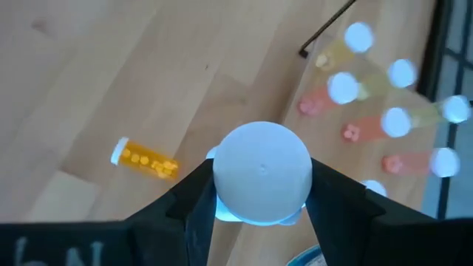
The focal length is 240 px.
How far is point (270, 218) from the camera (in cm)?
8.7
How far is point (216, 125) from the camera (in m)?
0.272
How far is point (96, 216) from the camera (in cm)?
22.2
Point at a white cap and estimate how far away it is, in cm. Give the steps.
Pixel: (444, 159)
Edge pixels: (430, 162), (459, 162)
Size in the image = 459 - 430 = 29 px
True size ≈ 2.5 cm
Distance = focal length × true size / size in the image = 240 × 2.5 / 29 = 20.7 cm
